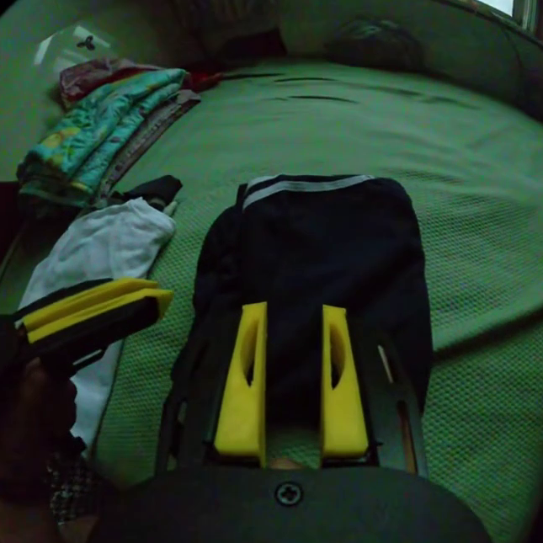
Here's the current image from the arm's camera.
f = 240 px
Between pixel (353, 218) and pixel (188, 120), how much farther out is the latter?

About 0.384 meters further away.

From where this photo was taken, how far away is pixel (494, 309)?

Maybe 0.199 meters.

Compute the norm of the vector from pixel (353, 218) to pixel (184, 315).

Somewhere around 0.226 meters.

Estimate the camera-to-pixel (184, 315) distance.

About 0.274 meters from the camera.

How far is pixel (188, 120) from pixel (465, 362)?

About 0.854 meters apart.

